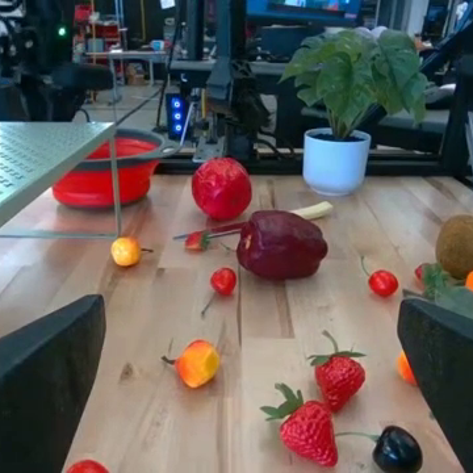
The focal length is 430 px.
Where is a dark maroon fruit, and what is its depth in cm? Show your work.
Position in the image: (284, 246)
Opposite edges: (238, 245), (326, 245)
Apparent size = 326 - 238 = 88 px
Physical size ≈ 8.8 cm
Distance from the camera = focal length * physical size / apparent size = 430 * 8.8 / 88 = 43.0 cm
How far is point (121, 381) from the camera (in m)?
0.31
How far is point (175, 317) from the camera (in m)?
0.38
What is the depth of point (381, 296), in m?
0.40
